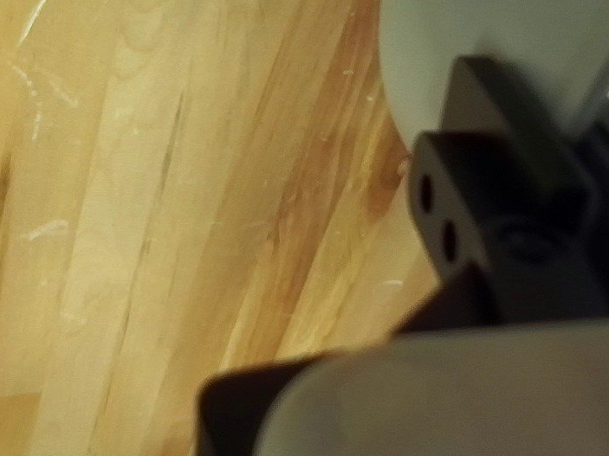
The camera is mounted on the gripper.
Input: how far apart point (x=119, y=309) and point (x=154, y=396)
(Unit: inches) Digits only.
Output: 3.3
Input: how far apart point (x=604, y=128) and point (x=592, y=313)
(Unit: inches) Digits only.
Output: 1.6
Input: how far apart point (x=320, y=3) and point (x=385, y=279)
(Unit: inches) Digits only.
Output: 8.1
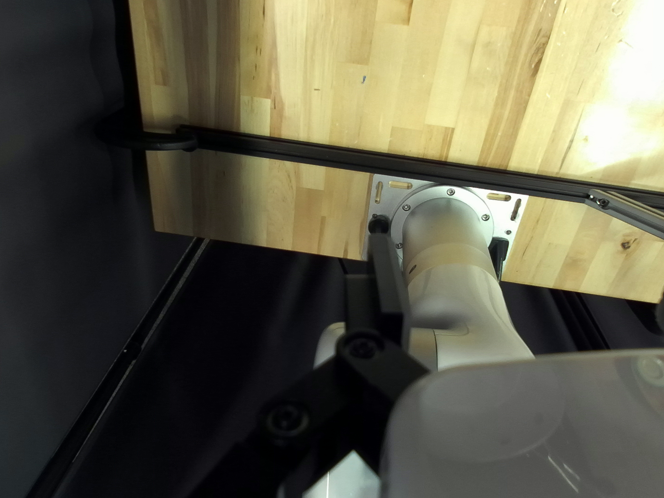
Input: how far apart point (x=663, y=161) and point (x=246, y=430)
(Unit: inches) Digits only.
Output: 25.3
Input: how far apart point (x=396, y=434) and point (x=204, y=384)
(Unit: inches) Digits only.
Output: 29.5
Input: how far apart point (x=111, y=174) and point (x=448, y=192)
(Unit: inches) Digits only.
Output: 17.8
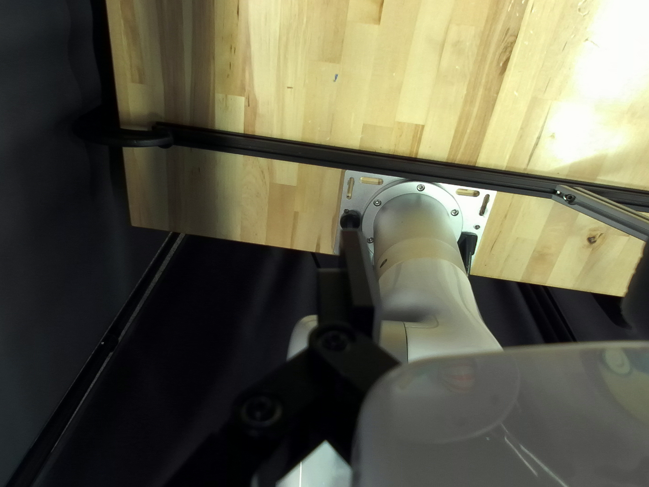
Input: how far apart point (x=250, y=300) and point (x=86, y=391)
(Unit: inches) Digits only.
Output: 12.3
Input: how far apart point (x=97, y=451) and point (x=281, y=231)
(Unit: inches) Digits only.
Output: 15.8
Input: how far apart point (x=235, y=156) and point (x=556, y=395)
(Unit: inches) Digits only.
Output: 22.2
